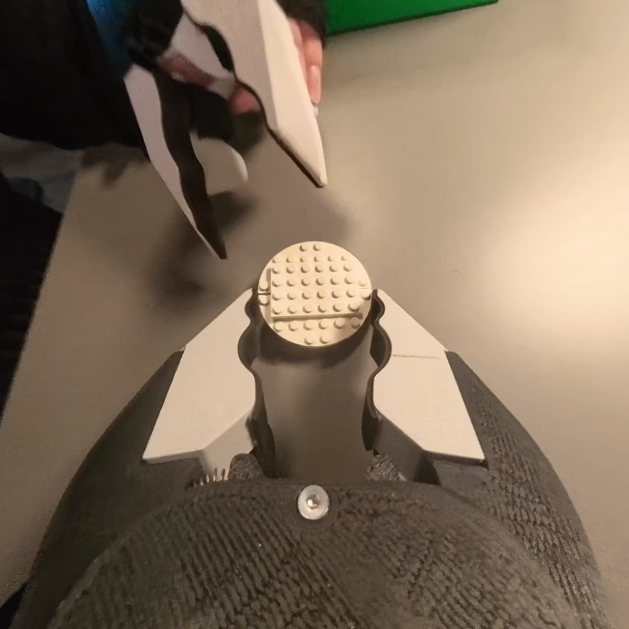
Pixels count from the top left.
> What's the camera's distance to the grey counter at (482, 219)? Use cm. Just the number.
15.8
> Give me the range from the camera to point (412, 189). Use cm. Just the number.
17.5
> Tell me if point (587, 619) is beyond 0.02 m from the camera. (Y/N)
Y
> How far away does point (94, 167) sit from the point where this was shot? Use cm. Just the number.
25.2
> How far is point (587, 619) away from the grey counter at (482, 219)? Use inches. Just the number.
6.5
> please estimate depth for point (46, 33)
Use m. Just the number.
0.196
